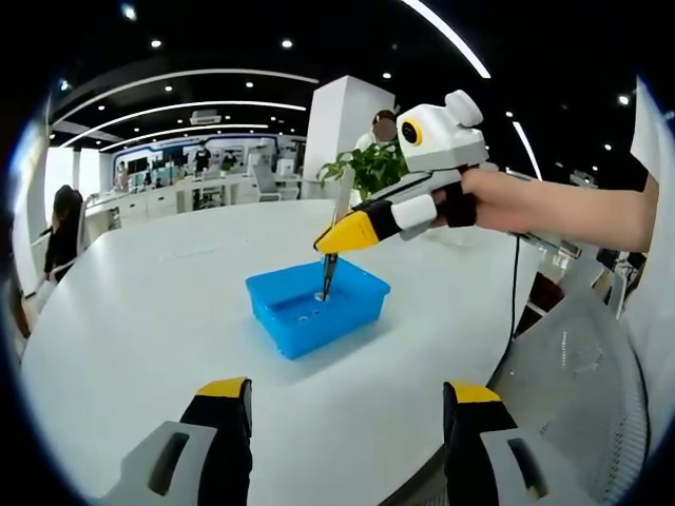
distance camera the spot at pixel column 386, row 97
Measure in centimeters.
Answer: 268.0 centimeters
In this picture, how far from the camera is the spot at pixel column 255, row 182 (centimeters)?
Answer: 206.2 centimeters
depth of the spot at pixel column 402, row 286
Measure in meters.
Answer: 0.429 meters
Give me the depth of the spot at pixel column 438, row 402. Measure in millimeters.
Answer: 200 millimeters
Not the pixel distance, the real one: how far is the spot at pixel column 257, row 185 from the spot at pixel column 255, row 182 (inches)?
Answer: 2.4 inches
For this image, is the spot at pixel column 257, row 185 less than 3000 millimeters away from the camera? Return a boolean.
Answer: True
